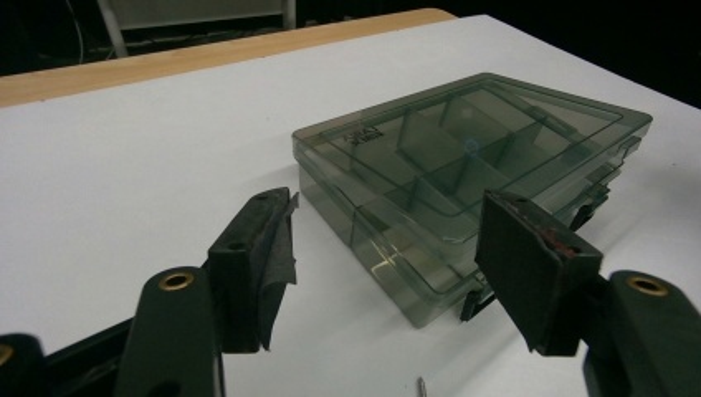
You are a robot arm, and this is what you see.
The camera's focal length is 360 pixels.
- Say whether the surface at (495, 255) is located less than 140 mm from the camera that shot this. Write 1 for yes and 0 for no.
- 1
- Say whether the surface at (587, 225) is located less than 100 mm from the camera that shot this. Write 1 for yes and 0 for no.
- 0
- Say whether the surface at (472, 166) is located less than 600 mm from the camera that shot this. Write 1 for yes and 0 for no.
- 1
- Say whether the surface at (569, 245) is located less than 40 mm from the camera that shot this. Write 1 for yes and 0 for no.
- 0
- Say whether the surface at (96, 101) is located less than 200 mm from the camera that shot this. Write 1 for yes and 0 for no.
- 0
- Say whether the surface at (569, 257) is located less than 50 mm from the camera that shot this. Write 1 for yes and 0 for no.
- 0
